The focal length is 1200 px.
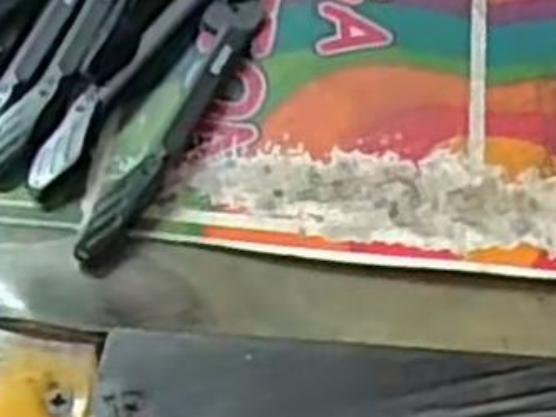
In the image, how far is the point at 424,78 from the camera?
1.171 ft

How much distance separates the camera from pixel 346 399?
0.941 feet

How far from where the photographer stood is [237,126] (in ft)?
1.14

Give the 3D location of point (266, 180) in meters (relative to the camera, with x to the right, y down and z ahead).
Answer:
(-0.003, -0.008, 0.334)

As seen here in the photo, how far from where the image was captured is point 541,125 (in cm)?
34.6

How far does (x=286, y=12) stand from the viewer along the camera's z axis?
0.37m

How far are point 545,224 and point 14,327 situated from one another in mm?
143

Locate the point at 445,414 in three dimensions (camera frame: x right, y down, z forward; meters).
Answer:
(0.040, 0.049, 0.286)

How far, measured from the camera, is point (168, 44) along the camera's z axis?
14.16 inches

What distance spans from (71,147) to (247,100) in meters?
0.06

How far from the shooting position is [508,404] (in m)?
0.29

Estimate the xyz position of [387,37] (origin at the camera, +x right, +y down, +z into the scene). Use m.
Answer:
(0.033, -0.052, 0.368)

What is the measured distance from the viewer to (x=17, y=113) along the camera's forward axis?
337 millimetres

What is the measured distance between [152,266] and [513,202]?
100mm

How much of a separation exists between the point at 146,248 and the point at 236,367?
4.6 cm

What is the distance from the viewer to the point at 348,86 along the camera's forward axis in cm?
35.6

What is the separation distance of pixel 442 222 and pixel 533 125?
45mm

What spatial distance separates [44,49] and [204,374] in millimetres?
118
